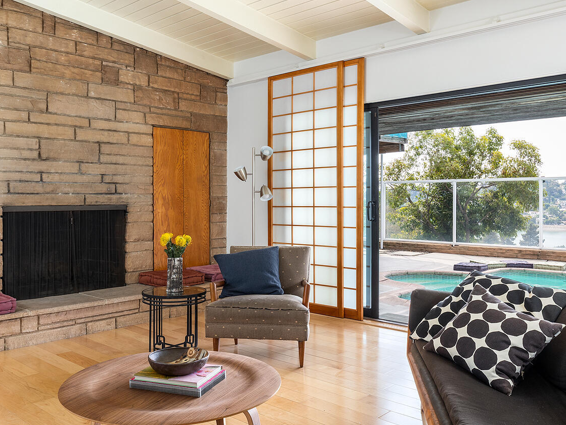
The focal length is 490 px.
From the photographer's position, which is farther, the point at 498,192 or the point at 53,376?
the point at 498,192

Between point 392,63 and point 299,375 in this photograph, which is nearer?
point 299,375

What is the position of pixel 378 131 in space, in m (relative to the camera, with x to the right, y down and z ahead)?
(0.90, -0.76, 4.65)

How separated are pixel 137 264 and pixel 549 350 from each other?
12.8ft

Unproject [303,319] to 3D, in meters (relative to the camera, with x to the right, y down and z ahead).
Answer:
(0.14, 0.74, 3.41)

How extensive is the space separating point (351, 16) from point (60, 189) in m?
3.08

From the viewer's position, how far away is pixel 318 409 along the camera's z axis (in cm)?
272

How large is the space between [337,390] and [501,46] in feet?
9.54

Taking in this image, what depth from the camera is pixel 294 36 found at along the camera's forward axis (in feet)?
15.7

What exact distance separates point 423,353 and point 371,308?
2.37 m

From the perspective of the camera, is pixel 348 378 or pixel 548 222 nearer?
pixel 348 378

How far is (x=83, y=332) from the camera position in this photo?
418cm

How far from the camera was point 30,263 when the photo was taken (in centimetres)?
426

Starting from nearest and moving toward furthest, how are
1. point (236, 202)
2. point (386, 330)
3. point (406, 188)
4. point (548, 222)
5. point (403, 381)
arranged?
point (403, 381) < point (386, 330) < point (236, 202) < point (548, 222) < point (406, 188)

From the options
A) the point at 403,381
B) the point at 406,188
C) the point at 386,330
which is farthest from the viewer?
the point at 406,188

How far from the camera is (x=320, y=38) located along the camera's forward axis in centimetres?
497

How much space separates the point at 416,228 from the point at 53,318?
22.7 feet

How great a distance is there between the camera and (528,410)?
175 cm

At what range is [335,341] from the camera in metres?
4.05

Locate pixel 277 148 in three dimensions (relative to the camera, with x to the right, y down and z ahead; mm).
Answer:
(-64, -713, 5397)

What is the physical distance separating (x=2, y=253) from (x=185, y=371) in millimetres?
2894

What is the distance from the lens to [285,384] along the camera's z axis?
308 cm

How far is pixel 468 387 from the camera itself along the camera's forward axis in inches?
76.2
